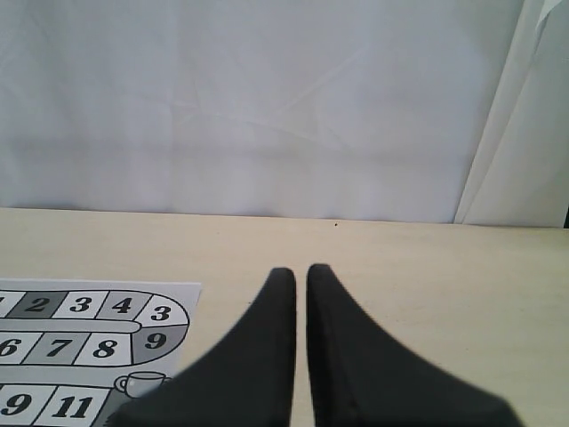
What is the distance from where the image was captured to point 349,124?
0.659 meters

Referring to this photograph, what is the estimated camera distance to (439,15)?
1.970ft

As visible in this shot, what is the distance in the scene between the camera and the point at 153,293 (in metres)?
0.499

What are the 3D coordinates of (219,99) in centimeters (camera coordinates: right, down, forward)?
(-9.4, -14.1, 64.1)

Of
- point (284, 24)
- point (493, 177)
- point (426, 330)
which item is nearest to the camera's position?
point (426, 330)

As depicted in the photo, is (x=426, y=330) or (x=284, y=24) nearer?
(x=426, y=330)

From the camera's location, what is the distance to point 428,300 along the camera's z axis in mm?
523

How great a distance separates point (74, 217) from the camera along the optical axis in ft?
2.209

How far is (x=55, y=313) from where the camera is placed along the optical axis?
1.492 feet

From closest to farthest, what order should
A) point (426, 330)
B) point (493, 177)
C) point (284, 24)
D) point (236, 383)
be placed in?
point (236, 383)
point (426, 330)
point (284, 24)
point (493, 177)

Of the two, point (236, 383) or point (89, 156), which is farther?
point (89, 156)

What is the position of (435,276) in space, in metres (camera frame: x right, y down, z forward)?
(0.197, 0.104, 0.572)

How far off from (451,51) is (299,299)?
40.6 centimetres

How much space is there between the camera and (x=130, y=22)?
1.959ft

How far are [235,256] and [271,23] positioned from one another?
32.2cm

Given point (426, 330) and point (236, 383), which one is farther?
point (426, 330)

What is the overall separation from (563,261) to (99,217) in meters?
0.685

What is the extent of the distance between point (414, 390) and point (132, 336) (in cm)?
41.5

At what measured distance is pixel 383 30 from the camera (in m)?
0.606

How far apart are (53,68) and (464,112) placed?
23.42 inches

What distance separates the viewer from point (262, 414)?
0.181 ft

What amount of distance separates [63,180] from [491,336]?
2.064ft

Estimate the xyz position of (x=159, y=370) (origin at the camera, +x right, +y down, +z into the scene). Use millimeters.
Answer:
(-109, 154, 389)
